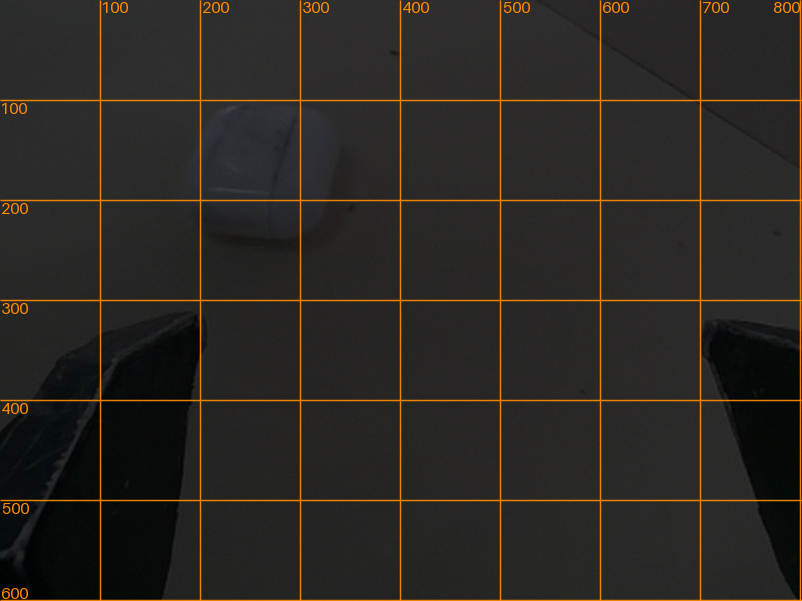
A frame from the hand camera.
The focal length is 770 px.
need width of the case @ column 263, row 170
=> About 4.0 cm
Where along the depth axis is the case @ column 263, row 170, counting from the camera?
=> About 21.3 cm
